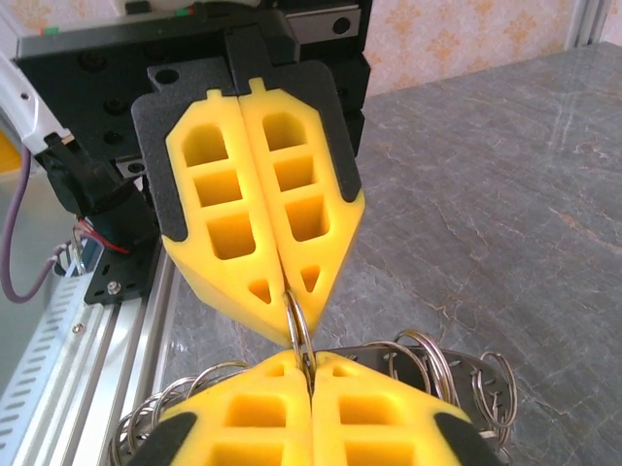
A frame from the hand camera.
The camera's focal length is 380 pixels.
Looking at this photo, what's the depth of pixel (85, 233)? 44.1 centimeters
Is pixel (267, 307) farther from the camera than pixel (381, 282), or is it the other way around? pixel (381, 282)
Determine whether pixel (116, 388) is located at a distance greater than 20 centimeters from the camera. yes
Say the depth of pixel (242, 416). 7.2 centimeters
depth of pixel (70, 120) 11.2 centimeters
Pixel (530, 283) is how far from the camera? 31.8 centimeters
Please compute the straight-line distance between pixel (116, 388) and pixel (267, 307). 30.0 centimeters
